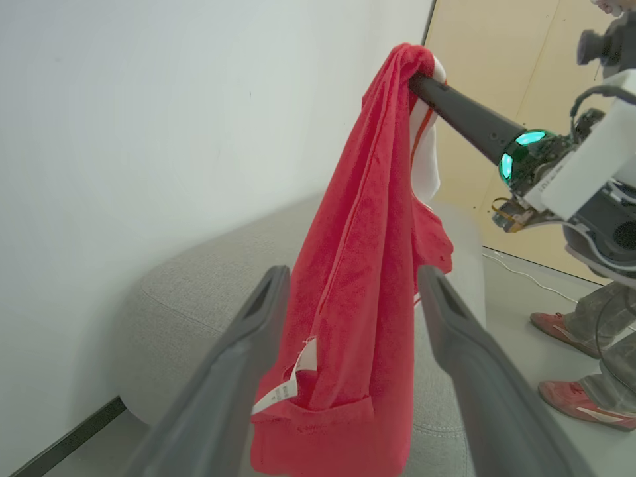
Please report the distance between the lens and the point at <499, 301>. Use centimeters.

~128.0 centimeters.

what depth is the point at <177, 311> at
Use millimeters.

~474 millimeters.

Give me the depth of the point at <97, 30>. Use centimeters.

~39.1 centimeters.

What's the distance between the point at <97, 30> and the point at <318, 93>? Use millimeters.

~569 millimeters.

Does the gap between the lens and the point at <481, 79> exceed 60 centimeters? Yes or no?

Yes.

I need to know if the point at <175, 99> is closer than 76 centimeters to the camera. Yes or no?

Yes.

